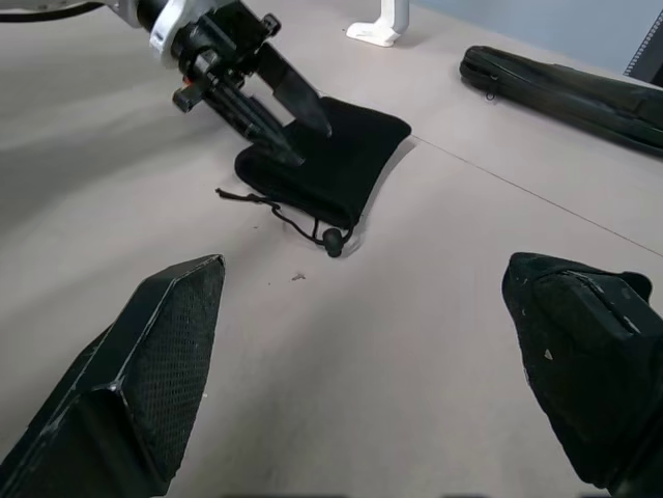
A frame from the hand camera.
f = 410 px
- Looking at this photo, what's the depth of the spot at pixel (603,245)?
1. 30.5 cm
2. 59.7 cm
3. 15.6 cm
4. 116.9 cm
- 1
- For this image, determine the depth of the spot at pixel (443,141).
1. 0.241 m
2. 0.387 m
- 2
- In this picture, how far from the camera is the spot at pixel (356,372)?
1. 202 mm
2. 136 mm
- 1
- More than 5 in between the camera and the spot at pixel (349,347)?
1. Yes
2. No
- 1
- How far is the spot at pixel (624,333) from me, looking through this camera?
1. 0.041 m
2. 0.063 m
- 2
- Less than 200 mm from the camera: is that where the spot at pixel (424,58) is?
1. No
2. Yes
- 1
